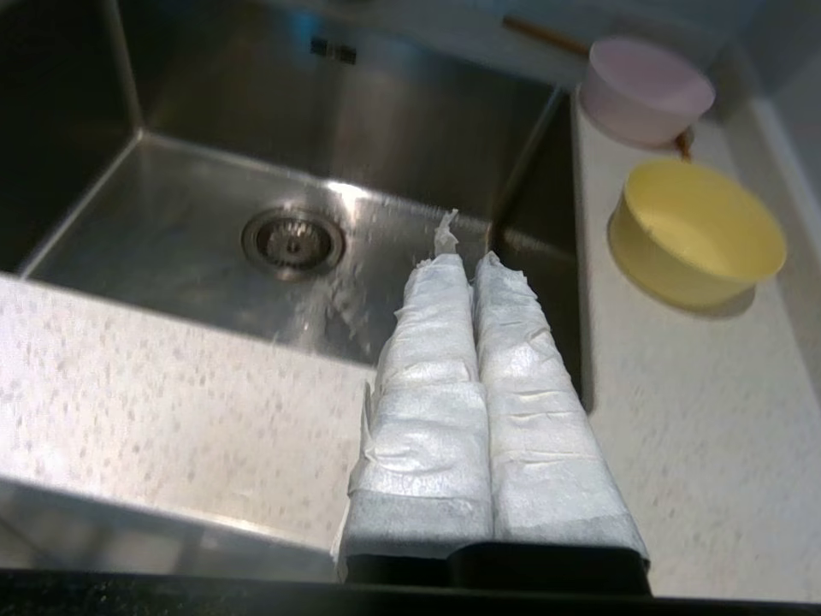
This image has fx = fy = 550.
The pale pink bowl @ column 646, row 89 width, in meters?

Approximately 0.11 meters.

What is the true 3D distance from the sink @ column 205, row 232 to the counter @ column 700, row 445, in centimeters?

It comes to 54 centimeters.

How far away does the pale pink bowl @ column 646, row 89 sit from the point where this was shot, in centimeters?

The camera is 50 centimeters from the pale pink bowl @ column 646, row 89.

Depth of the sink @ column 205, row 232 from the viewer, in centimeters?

Maybe 64 centimeters.

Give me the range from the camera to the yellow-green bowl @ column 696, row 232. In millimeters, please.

Somewhere near 423 millimeters.

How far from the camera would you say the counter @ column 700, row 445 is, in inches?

I'd estimate 13 inches.

